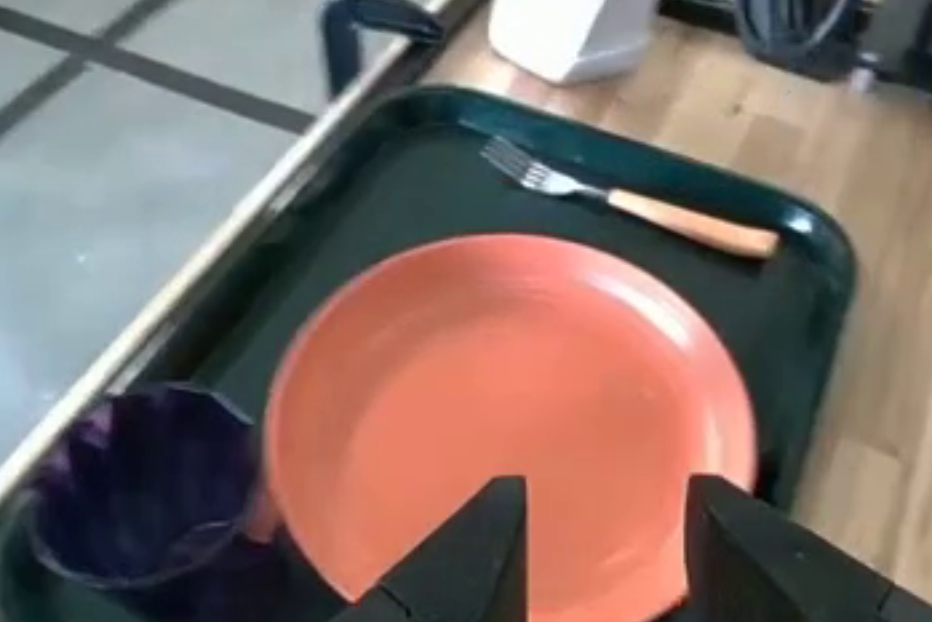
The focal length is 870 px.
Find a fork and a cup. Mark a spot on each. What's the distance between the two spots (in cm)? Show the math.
Fork: pixel (725, 236), depth ≈ 56.6 cm
Cup: pixel (148, 519), depth ≈ 40.2 cm
Difference in the image plane ≈ 34.3 cm
Depth difference = 56.6 - 40.2 = 16.4 cm
Straight-line distance = sqrt(difference in the image plane^2 + depth difference^2) = sqrt(34.3^2 + 16.4^2) = 38.0 cm
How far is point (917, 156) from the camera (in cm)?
64.2
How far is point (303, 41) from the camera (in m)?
2.098
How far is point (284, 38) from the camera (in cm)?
210.3
